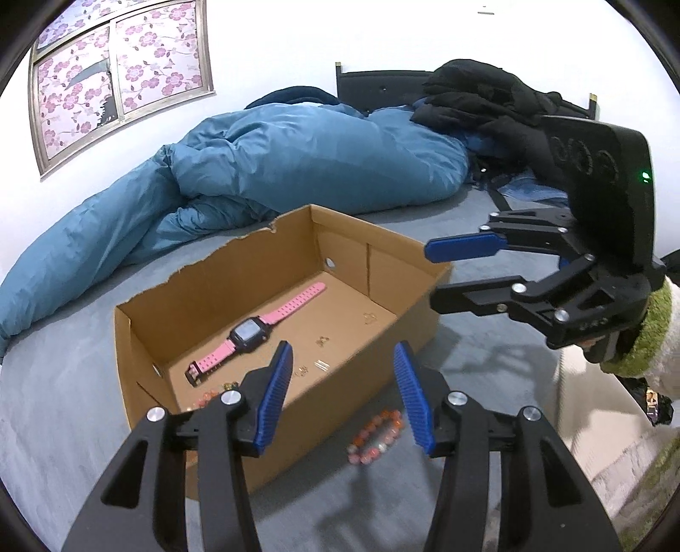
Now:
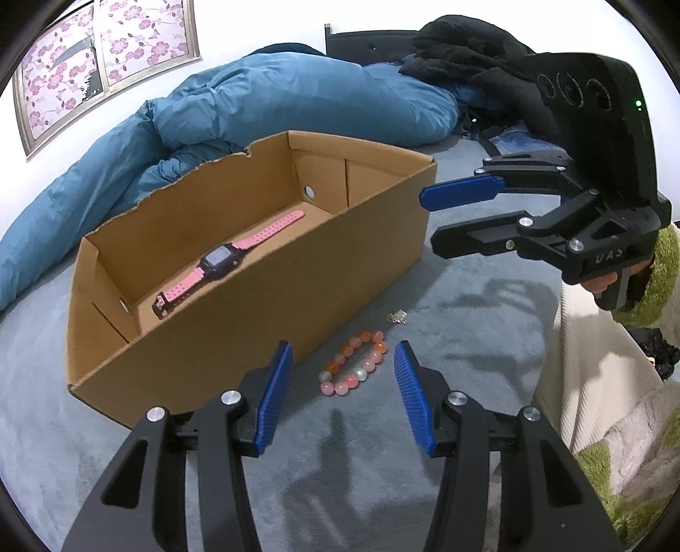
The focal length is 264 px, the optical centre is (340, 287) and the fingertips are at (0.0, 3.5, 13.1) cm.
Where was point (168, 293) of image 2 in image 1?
[201, 363]
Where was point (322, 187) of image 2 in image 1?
[342, 261]
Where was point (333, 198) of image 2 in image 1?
[354, 274]
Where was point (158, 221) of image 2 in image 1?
[188, 295]
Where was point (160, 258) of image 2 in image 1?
[190, 328]
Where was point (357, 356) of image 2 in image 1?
[378, 432]
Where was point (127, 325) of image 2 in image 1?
[160, 389]
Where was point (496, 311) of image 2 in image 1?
[496, 380]
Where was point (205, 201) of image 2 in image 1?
[233, 276]
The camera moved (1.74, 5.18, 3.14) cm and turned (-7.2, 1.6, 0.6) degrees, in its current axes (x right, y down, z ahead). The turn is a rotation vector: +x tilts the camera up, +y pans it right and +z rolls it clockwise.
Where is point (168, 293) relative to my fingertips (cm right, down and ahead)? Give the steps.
In image 1: (201, 363)
Lens distortion: too large to triangulate
Depth ~ 24.8 cm
Right of the camera ~ -19.0 cm
Down from the camera ~ 0.7 cm
Offset = (right, down, depth) - fingertips = (-19.0, 0.7, 24.8) - (0.0, 3.5, 13.1) = (-19.0, -2.8, 11.7) cm
Would the fingertips close on that exact spot? no
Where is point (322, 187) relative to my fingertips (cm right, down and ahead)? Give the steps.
In image 1: (342, 261)
Lens distortion: too large to triangulate
Depth ~ 33.0 cm
Right of the camera ~ -2.4 cm
Down from the camera ~ -13.1 cm
Offset = (right, down, depth) - fingertips = (-2.4, -13.1, 33.0) - (0.0, 3.5, 13.1) = (-2.4, -16.6, 19.9) cm
Would the fingertips close on that exact spot? no
